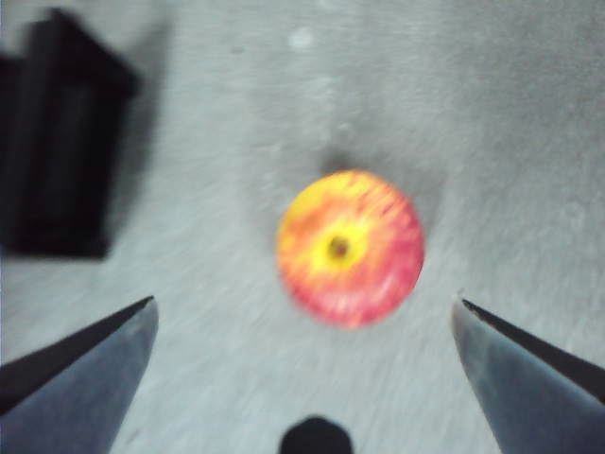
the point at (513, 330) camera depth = 10.8 cm
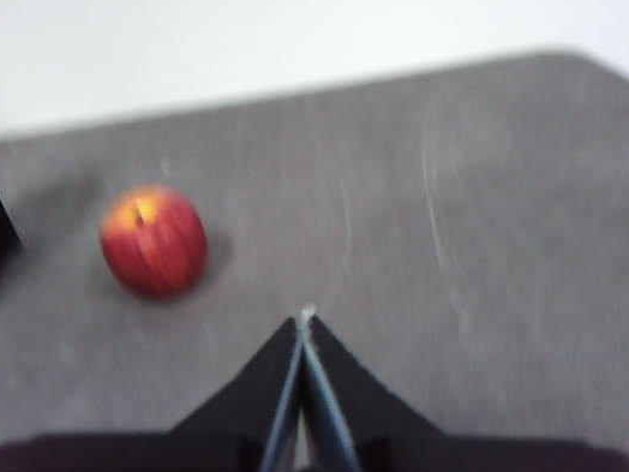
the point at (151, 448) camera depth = 5.6 cm
